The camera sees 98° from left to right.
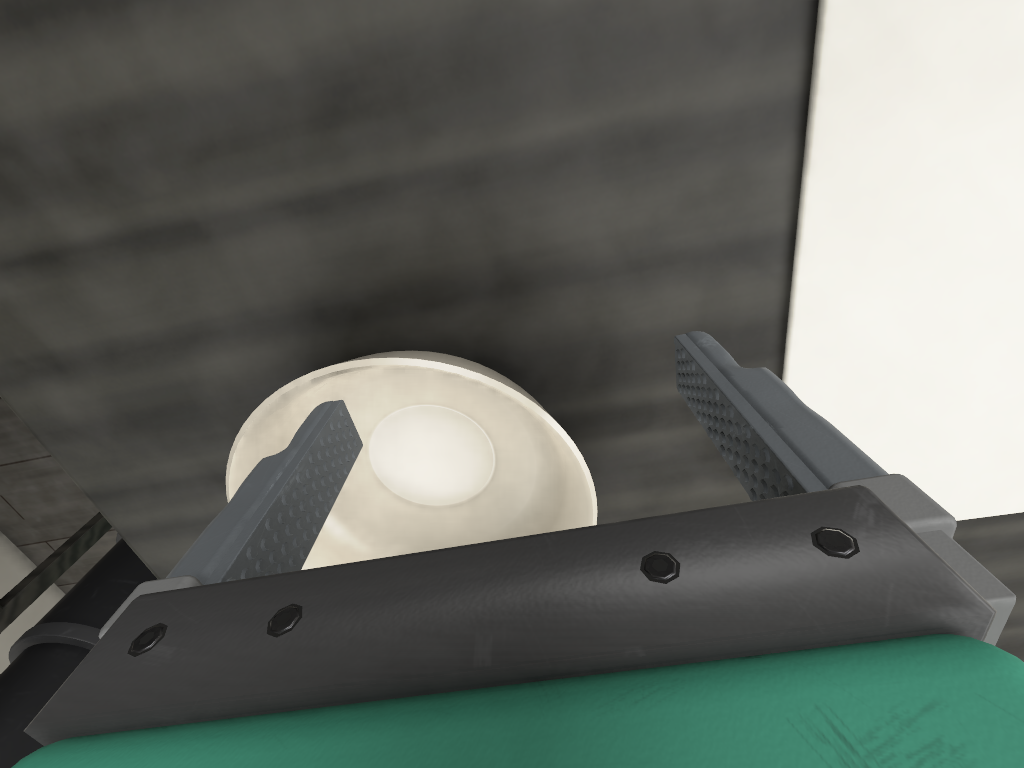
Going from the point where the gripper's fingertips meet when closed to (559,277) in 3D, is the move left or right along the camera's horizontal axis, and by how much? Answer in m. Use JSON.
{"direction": "right", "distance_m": 0.021}

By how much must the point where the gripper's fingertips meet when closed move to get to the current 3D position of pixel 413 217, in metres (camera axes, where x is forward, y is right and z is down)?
(0.024, -0.038, -0.069)

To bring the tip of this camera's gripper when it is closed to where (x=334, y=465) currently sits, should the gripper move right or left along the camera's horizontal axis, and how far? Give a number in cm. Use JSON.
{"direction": "left", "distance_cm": 5.4}

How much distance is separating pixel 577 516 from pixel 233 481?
5.48 inches

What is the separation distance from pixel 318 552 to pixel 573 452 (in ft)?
0.457

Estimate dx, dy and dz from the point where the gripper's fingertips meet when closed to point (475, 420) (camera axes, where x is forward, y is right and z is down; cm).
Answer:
(5.9, -1.6, 1.4)

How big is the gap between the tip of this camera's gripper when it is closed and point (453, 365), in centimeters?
2.1

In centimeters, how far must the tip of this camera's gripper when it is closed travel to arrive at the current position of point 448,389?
5.3

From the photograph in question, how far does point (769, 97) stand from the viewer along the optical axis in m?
0.158

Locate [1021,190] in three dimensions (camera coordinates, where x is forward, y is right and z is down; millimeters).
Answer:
(167, 190, -72)

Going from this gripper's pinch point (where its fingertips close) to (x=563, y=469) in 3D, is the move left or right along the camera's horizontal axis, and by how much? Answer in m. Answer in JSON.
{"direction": "right", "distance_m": 0.024}

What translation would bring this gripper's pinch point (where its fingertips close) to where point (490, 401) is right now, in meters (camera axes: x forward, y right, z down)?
(0.047, -0.008, 0.005)

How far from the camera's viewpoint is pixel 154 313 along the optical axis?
0.196 m

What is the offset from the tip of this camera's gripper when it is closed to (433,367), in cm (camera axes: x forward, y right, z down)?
(-0.2, -2.5, -0.9)

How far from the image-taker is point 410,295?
0.629ft

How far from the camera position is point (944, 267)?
181mm

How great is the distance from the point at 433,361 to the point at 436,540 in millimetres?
128

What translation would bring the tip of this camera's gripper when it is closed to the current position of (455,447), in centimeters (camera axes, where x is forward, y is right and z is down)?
(6.7, -2.7, 2.8)

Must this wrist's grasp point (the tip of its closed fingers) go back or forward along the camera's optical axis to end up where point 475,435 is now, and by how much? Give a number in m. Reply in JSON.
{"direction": "forward", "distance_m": 0.064}

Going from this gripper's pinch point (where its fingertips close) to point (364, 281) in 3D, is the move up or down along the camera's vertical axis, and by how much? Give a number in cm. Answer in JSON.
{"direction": "up", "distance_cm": 4.6}
